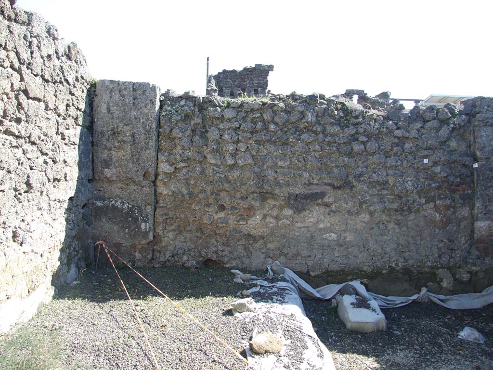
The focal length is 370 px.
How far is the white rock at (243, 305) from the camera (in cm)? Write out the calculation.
Edge pixels: (230, 306), (256, 304)
Real span ≈ 24.2 cm
Span in pixels = √((256 - 230)² + (306 - 304)²) = 26 px
Distance from the camera = focal length · real span / span in pixels = 370 · 24.2 / 26 = 344.4 cm
